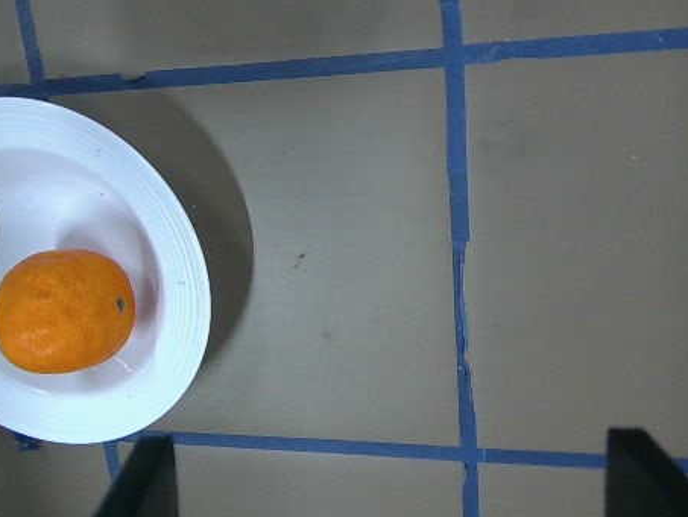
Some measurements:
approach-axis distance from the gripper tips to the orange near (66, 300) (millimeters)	224
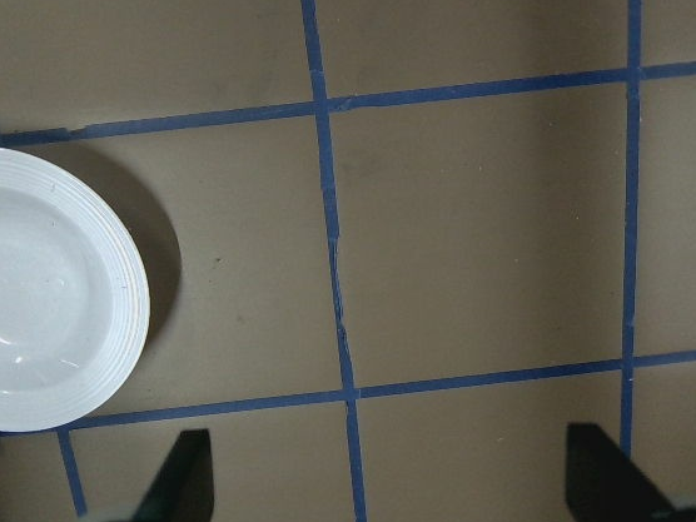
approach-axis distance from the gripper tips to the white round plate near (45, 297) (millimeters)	292
